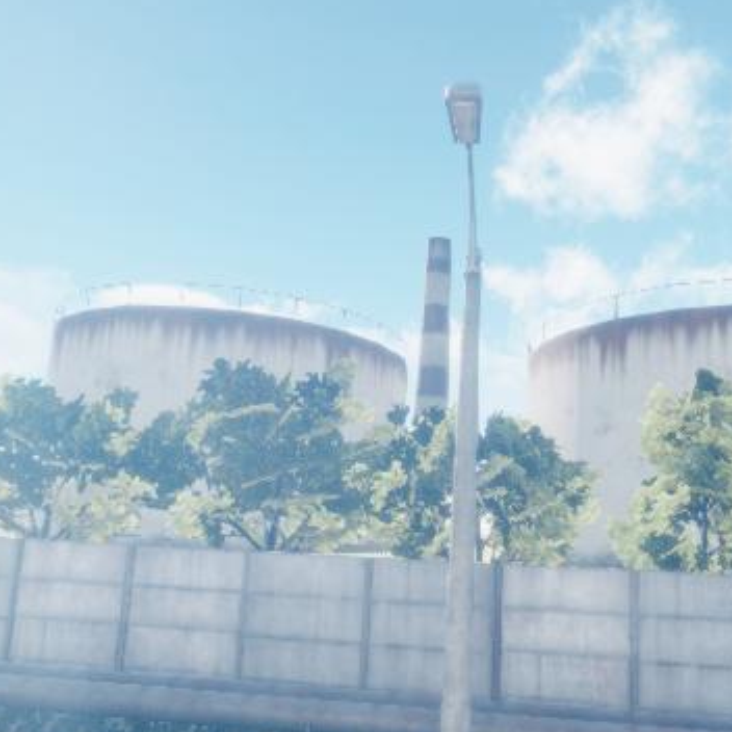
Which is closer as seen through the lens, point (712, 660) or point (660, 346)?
point (712, 660)

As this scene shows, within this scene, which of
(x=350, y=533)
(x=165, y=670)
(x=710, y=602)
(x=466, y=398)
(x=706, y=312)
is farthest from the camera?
(x=706, y=312)

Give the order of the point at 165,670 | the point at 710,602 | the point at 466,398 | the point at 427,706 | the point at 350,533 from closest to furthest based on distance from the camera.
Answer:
the point at 466,398 < the point at 427,706 < the point at 710,602 < the point at 165,670 < the point at 350,533

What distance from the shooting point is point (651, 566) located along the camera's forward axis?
53.2 feet

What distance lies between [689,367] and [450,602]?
73501mm

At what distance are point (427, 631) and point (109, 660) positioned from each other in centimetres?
754

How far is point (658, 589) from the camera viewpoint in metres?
13.2

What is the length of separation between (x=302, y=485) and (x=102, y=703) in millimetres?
6828

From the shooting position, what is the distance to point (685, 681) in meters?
12.7

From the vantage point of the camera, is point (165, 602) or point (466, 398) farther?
point (165, 602)

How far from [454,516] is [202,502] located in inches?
386

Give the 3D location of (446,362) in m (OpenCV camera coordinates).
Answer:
(9.73, 0.00, 77.70)

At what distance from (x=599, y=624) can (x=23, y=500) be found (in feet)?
63.9

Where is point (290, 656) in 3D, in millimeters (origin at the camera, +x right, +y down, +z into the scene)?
(-1646, 6571, 14697)

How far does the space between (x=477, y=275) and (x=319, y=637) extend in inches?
352

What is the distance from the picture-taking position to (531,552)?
18792mm

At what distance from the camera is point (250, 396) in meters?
17.1

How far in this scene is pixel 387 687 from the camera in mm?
14040

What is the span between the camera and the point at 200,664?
598 inches

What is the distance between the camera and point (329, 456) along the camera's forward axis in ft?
55.6

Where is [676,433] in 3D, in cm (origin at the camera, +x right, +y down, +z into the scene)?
(833, 185, 1683)

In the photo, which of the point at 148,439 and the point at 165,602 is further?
the point at 148,439

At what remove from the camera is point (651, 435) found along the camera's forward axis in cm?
1675
